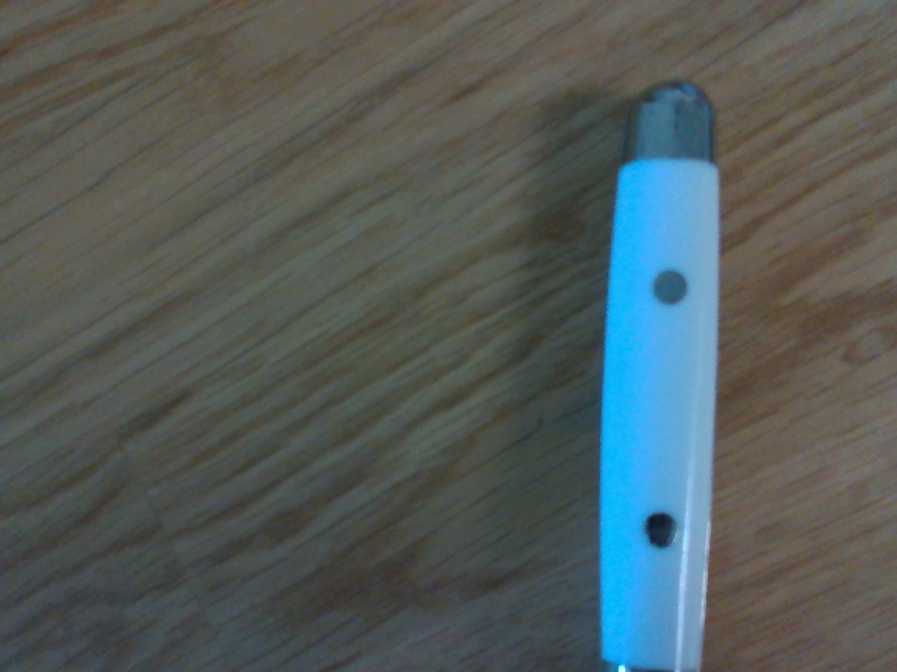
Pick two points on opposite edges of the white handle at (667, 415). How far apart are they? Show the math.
Actual size: about 1.5 cm
Edge pixels: (600, 413), (714, 418)
Size in the image = sqrt((714 - 600)^2 + (418 - 413)^2) = 114 px
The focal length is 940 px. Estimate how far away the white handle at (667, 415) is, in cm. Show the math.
Distance = focal length * actual size / size in the image = 940 * 1.5 / 114 = 12.4 cm
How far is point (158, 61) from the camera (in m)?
0.157
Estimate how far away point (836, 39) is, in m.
0.151
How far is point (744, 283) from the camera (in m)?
0.149
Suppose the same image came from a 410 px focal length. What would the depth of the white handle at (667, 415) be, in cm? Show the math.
Distance = focal length * actual size / size in the image = 410 * 1.5 / 114 = 5.4 cm
